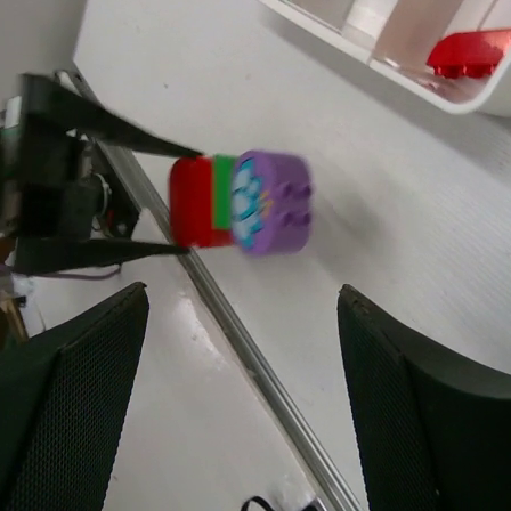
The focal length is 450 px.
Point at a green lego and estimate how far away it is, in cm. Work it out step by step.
Pixel: (222, 163)
Endpoints: (224, 155), (224, 228)
Size in pixels = 228 − 155 = 73 px
True size ≈ 4.7 cm
Depth = focal length × true size ÷ size in pixels = 450 × 4.7 ÷ 73 = 29.0 cm
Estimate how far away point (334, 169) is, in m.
0.38
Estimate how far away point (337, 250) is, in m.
0.38
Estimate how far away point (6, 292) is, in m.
0.99
